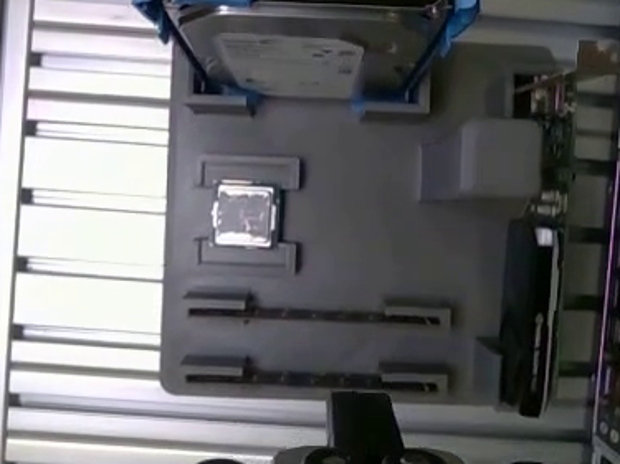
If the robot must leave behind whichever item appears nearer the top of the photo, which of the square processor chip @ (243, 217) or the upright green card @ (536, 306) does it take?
the upright green card
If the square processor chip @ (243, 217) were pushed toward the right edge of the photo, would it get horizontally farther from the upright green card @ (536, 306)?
no
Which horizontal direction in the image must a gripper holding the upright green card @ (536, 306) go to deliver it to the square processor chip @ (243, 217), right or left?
left
